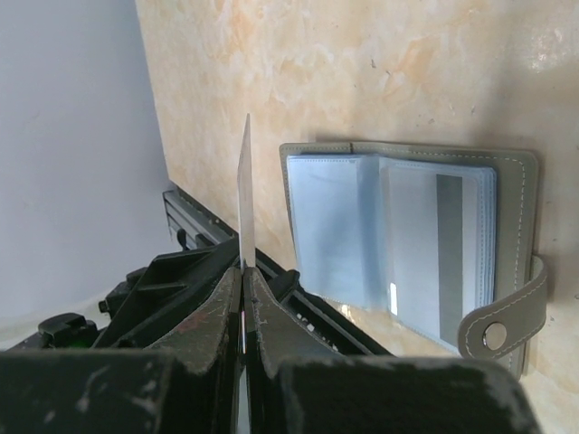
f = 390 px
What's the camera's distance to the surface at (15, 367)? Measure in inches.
Approx. 1.2in
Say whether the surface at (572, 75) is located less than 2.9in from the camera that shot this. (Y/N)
N
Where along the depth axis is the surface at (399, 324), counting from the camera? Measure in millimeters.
Approx. 247mm
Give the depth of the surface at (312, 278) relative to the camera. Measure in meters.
Approx. 0.269m
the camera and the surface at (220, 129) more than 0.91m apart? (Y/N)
N
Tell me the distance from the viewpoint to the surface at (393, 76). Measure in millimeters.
Approx. 200mm
